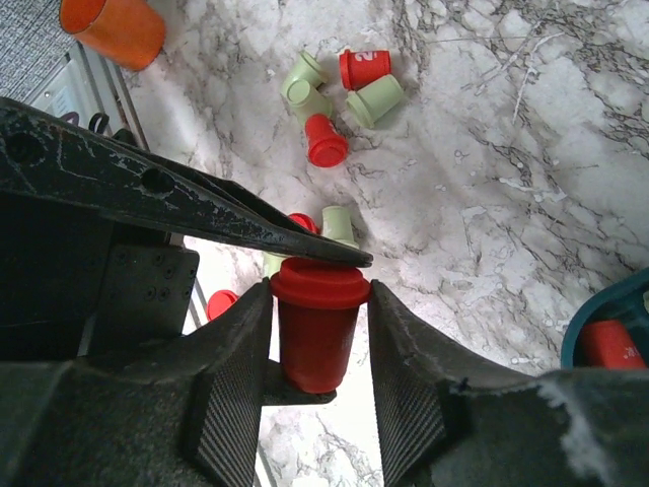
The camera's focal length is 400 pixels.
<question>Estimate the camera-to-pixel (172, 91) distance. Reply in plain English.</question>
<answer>Pixel (172, 91) is at a depth of 48.1 cm.</answer>
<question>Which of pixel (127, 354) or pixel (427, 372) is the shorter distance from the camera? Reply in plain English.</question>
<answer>Of pixel (127, 354) and pixel (427, 372), the one in front from the camera's view is pixel (427, 372).</answer>
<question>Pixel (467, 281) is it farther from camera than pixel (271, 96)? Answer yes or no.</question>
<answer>No</answer>
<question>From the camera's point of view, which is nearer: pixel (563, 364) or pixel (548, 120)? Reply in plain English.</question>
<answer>When pixel (563, 364) and pixel (548, 120) are compared by distance to the camera, the closer is pixel (563, 364).</answer>
